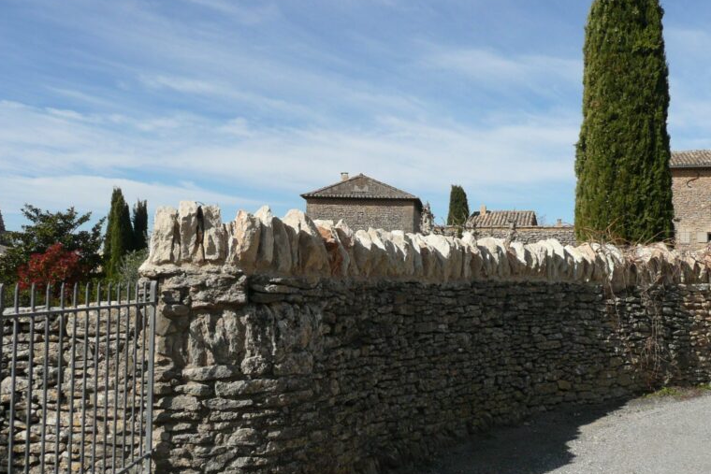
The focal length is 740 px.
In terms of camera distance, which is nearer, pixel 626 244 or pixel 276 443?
pixel 276 443

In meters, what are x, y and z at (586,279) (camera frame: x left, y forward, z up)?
(-3.00, 9.44, -0.55)

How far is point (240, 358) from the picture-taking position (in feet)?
16.8

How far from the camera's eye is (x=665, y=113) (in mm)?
15965

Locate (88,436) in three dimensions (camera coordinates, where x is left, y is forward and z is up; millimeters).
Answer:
(1824, 5159, -1365)

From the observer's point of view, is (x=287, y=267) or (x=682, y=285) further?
(x=682, y=285)

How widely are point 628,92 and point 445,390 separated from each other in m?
10.7

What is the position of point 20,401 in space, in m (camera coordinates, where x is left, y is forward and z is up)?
(2.37, 5.37, -1.17)

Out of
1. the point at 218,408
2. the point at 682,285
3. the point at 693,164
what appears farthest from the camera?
the point at 693,164

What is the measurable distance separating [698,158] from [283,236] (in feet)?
107

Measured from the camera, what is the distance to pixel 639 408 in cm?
940

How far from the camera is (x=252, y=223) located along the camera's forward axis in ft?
16.8

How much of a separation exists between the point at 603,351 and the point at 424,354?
11.9ft

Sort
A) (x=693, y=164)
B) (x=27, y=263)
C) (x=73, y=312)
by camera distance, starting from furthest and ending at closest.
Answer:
(x=693, y=164)
(x=27, y=263)
(x=73, y=312)

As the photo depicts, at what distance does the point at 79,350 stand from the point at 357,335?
2203 millimetres

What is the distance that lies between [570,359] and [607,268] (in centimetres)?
134

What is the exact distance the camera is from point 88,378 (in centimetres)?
511

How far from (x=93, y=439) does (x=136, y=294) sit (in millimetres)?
941

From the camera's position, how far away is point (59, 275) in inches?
757

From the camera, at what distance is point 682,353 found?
10554 mm

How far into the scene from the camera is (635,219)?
15553 mm

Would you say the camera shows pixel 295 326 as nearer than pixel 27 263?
Yes

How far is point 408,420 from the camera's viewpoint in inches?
274
